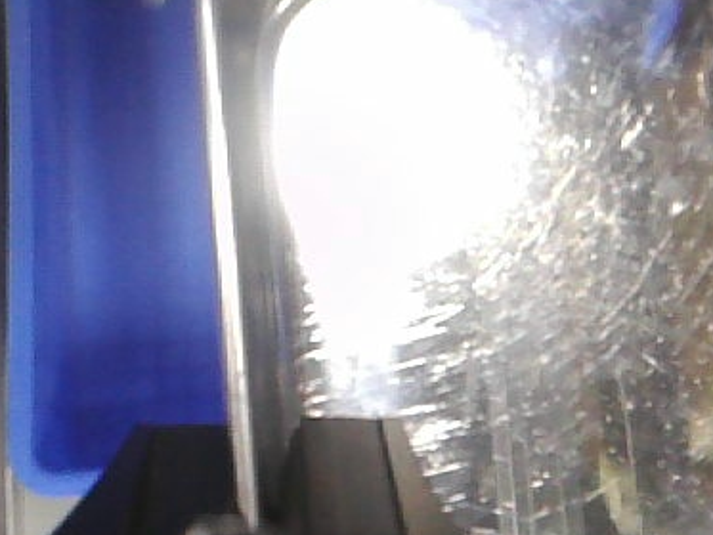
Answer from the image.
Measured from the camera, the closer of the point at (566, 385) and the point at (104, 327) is the point at (566, 385).
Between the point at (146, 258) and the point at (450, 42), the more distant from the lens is the point at (146, 258).
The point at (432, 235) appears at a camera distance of 16.8 centimetres.
